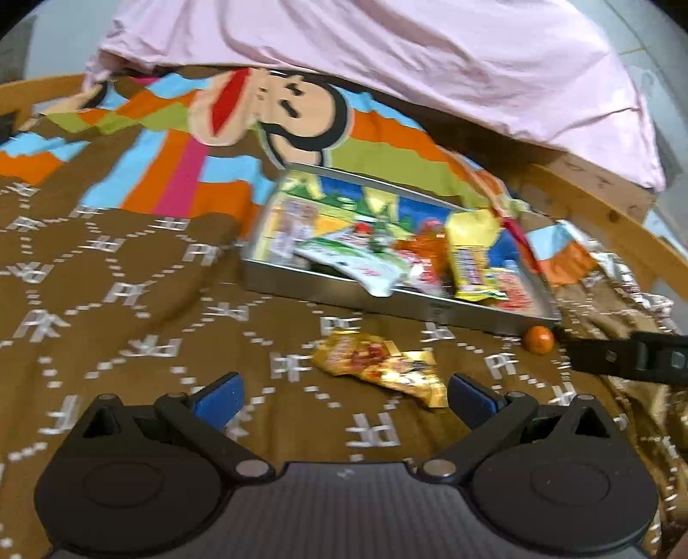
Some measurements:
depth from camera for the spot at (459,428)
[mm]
Around 202 millimetres.
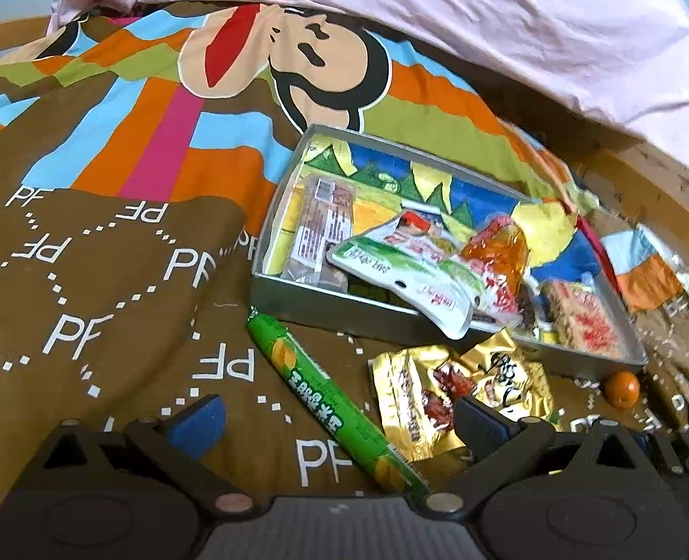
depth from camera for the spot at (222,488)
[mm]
Around 60 millimetres.
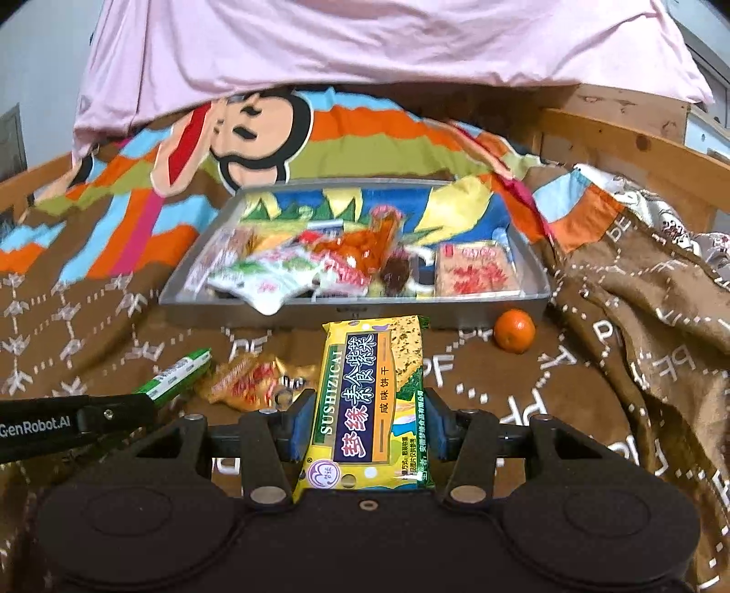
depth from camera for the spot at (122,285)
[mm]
Around 300 millimetres.
